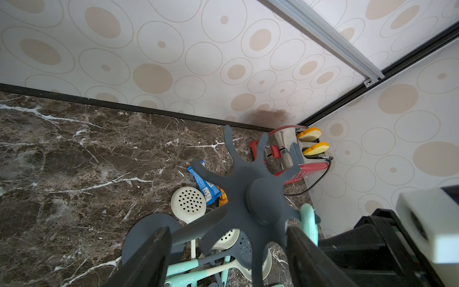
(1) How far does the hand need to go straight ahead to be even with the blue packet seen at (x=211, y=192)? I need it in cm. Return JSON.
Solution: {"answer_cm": 31.7}
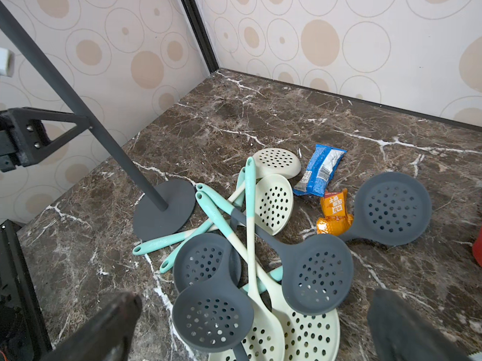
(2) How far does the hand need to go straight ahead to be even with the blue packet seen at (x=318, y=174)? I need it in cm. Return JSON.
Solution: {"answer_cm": 32.5}
